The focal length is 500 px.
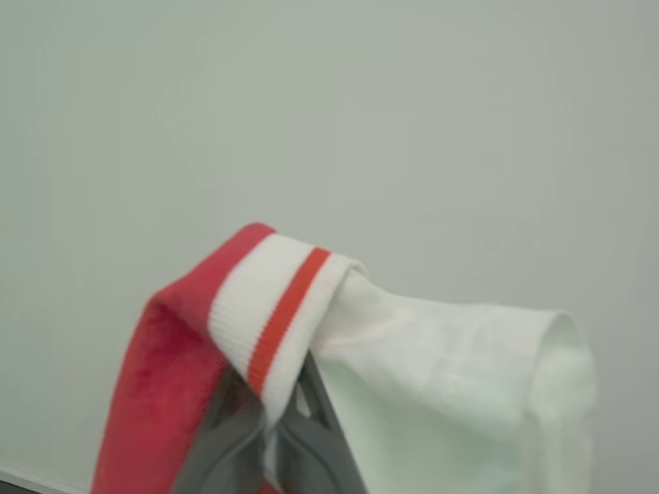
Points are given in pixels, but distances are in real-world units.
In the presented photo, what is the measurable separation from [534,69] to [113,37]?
20.37 inches

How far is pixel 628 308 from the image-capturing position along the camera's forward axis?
573mm

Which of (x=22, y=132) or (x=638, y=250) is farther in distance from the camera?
(x=22, y=132)

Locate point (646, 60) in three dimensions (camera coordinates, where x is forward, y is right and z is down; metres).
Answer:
(0.546, 0.314, -0.183)

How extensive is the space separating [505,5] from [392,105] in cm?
14.6

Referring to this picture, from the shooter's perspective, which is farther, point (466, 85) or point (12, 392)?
point (12, 392)

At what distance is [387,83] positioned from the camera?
60.2 centimetres

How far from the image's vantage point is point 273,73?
0.63 m

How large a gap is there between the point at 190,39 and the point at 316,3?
16.4 cm

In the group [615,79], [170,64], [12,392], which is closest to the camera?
[615,79]

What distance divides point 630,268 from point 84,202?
70.9 cm

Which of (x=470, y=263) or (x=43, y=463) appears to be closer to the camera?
(x=470, y=263)

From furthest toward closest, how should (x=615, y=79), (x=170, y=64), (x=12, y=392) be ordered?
(x=12, y=392)
(x=170, y=64)
(x=615, y=79)

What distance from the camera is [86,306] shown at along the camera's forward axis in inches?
28.73

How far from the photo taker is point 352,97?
0.61 meters

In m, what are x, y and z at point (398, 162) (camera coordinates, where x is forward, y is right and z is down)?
(0.610, 0.079, -0.097)

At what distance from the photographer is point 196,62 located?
64.7 centimetres

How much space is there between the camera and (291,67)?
0.62 meters

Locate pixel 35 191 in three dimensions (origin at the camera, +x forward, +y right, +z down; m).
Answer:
(0.723, -0.447, -0.086)

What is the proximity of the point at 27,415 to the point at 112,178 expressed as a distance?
1.503 ft

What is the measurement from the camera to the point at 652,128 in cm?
55.1

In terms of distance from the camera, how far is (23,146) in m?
0.72

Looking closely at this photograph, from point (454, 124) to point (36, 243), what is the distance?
626 mm
